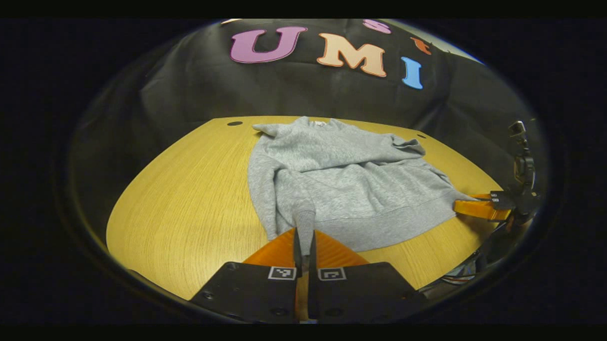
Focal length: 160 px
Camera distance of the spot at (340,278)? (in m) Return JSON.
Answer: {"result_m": 0.062}
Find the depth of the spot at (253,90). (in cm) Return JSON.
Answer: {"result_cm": 64.4}
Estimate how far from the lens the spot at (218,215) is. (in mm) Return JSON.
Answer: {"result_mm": 169}
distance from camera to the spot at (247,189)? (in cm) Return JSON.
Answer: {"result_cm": 21.8}
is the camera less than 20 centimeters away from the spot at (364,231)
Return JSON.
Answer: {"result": true}
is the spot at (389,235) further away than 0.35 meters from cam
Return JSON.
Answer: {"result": false}
